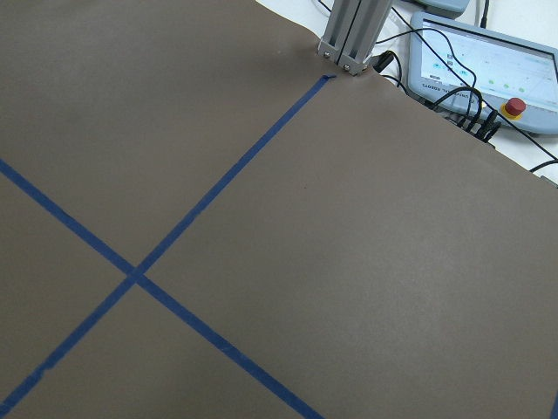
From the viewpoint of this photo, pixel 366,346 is 379 mm away.
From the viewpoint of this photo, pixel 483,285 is 429 mm away.
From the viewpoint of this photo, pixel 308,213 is 435 mm away.
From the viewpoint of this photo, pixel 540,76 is 729 mm away.
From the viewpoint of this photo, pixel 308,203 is 441 mm away.
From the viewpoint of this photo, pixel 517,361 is 395 mm away.
